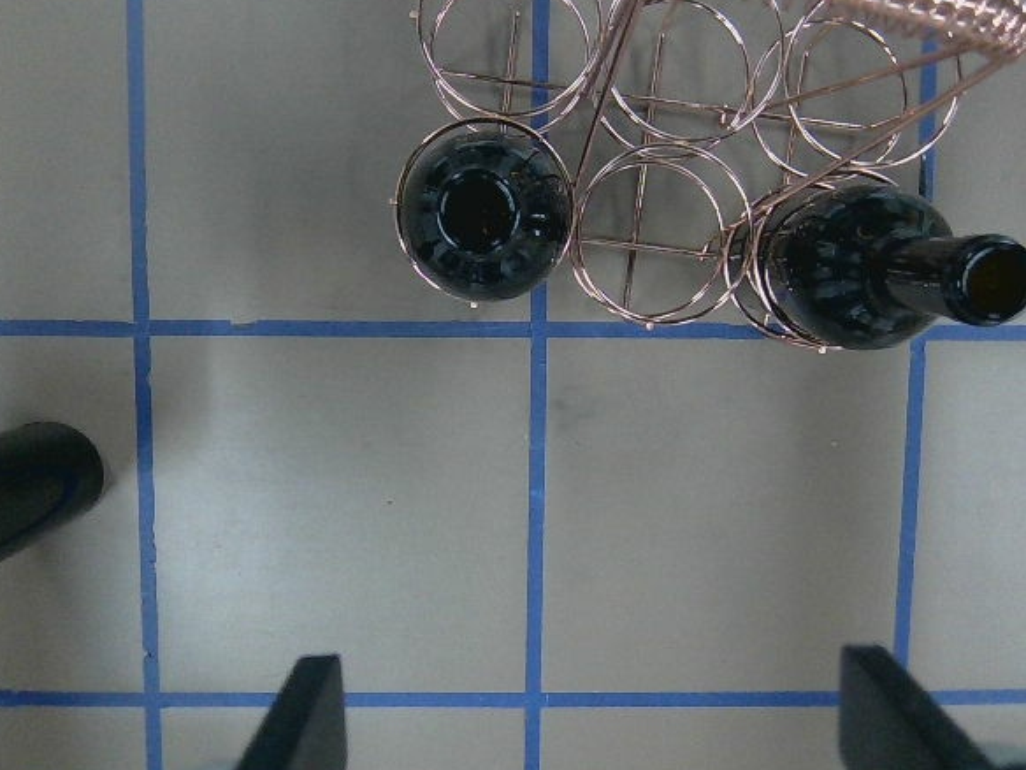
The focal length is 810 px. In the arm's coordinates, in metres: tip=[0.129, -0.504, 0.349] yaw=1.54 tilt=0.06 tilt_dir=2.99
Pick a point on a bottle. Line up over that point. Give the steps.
Bottle: at (859, 262)
Where the gripper would land: (543, 441)
Error right in the image ~ 0.124 m
Error up in the image ~ 0.093 m
Image right, in the arm's axes = (cos(yaw), sin(yaw)) = (cos(1.54), sin(1.54)) = (0.031, 1.000)
Image up, in the arm's axes = (-sin(yaw), cos(yaw)) = (-1.000, 0.031)
Move = error right * image right + error up * image up = 0.124 * (0.031, 1.000) + 0.093 * (-1.000, 0.031) = (-0.089, 0.127) m
New position = tip + move = (0.129, -0.504) + (-0.089, 0.127) = (0.040, -0.377) m
Distance to move = sqrt((-0.089)**2 + 0.127**2) = 0.155 m
Lined up already (within 0.02 m)? 0.155 >= 0.02, so no
